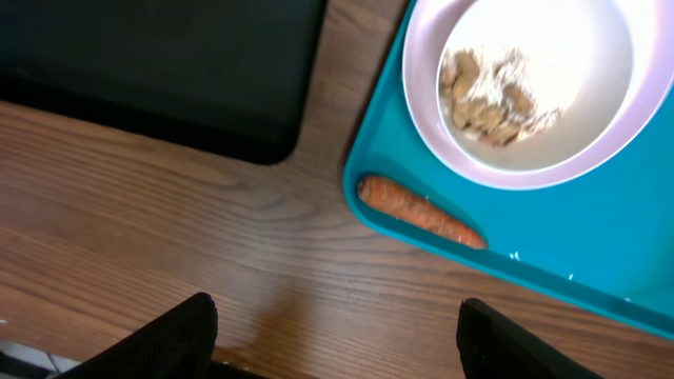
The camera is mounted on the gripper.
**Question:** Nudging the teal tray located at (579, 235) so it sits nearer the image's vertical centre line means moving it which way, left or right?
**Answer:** Left

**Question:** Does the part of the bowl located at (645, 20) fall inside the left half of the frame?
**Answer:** No

